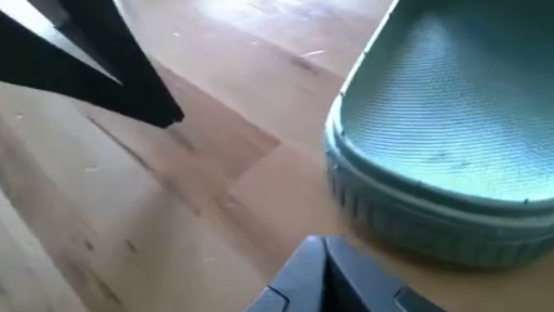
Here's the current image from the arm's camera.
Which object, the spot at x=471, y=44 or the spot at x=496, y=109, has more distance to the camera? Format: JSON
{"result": "spot at x=471, y=44"}
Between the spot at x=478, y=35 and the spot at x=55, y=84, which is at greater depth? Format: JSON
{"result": "spot at x=478, y=35"}
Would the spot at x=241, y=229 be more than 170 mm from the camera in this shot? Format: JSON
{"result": false}
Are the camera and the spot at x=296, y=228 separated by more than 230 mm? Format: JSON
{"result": false}
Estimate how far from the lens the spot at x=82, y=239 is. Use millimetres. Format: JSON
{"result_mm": 145}
